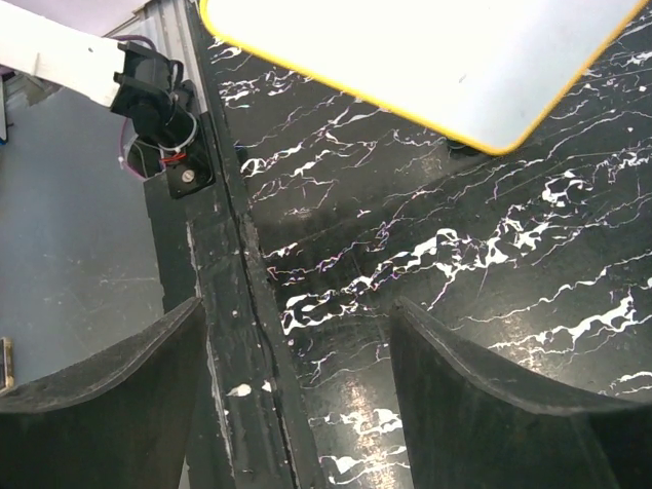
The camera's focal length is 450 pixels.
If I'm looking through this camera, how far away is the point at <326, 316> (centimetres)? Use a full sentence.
The estimated depth of the point at <326, 316> from the camera is 49.6 centimetres.
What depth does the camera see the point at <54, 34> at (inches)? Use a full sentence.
Along the camera's viewing axis, the point at <54, 34> is 18.4 inches out.
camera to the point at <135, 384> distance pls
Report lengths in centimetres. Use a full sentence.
The estimated depth of the point at <135, 384> from the camera is 8.2 centimetres.
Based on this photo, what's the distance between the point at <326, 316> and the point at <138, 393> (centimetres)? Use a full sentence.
The segment joining the point at <326, 316> and the point at <138, 393> has a length of 41.8 centimetres.
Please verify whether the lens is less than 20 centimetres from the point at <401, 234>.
No
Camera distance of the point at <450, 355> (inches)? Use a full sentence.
The point at <450, 355> has a depth from the camera of 3.7 inches.
